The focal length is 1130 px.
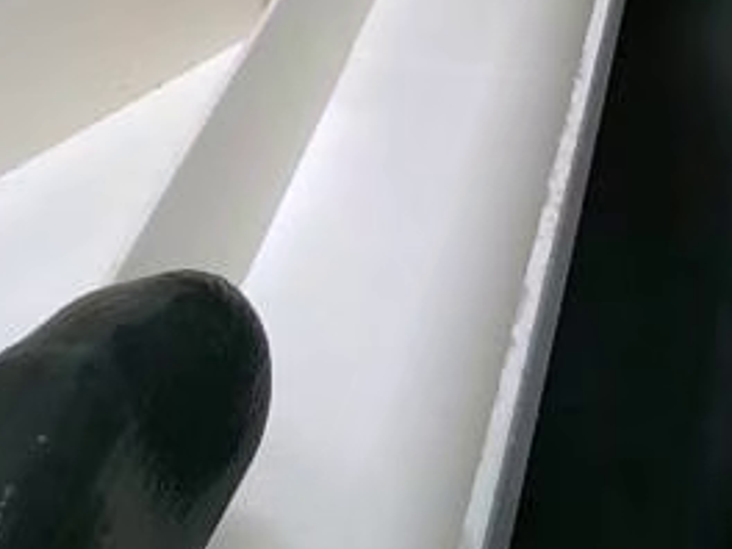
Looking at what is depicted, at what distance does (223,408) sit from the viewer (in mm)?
90

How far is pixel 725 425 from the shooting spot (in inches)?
6.60

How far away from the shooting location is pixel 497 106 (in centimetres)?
21.1

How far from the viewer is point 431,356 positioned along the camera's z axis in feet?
0.554

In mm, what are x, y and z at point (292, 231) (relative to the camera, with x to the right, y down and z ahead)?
(-12, -7, 192)

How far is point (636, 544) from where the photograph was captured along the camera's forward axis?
0.153m

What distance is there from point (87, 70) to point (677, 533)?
12.8 centimetres

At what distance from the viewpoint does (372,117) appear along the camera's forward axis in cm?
21.1

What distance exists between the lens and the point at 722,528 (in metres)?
0.155

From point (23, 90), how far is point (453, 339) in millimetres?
87

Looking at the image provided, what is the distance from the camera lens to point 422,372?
6.56 inches

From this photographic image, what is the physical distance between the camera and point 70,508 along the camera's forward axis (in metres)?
0.067

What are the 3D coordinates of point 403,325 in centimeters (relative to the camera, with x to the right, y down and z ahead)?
(0.6, 0.8, 17.4)

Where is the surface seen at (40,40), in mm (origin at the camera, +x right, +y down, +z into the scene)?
(-55, -40, 199)
